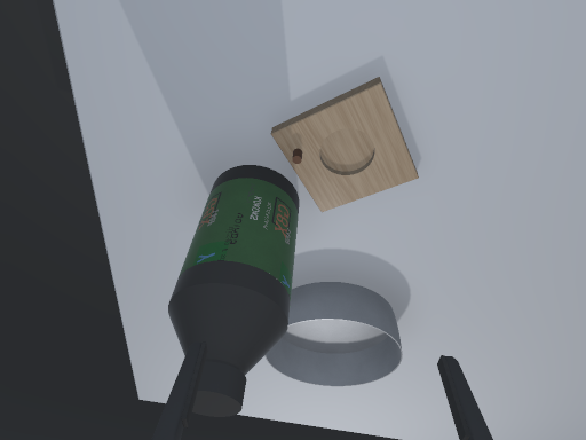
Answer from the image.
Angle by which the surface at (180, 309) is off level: 55 deg
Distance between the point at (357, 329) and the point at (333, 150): 210mm
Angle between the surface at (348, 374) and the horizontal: 89 deg
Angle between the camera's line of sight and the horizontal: 47 deg
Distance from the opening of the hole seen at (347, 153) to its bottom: 4mm
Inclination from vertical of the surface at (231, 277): 0 deg
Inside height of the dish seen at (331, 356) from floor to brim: 35mm
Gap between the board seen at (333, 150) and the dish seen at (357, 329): 88mm
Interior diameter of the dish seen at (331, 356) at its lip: 125mm
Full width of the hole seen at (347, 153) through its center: 34mm
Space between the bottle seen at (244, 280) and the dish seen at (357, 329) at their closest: 68mm
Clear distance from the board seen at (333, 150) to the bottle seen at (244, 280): 10mm
